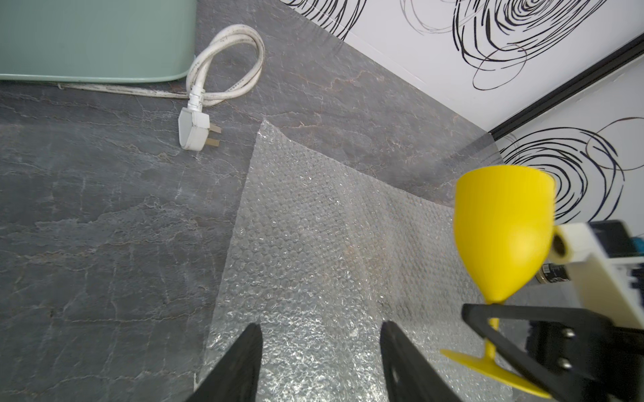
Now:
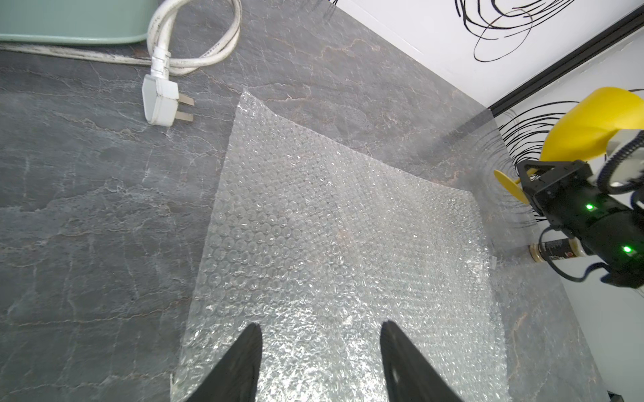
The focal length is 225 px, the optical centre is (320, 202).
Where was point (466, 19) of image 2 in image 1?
[464, 53]
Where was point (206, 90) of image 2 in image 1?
[230, 119]
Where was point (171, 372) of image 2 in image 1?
[195, 371]
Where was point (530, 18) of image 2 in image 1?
[525, 52]
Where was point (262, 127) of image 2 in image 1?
[278, 151]
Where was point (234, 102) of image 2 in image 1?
[254, 129]
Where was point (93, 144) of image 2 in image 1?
[136, 166]
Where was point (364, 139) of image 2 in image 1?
[369, 162]
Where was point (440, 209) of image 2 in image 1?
[443, 228]
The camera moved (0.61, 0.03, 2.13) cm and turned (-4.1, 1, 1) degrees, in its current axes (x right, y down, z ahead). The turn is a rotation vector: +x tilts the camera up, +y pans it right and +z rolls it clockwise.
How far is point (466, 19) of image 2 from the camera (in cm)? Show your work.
In image 1: (464, 53)
Lens distortion: small, but non-square pixels can throw off triangulation
Estimated depth ~ 49.9 cm
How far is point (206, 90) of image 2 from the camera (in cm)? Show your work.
In image 1: (230, 119)
Lens distortion: small, but non-square pixels can throw off triangulation
Estimated depth ~ 22.2 cm
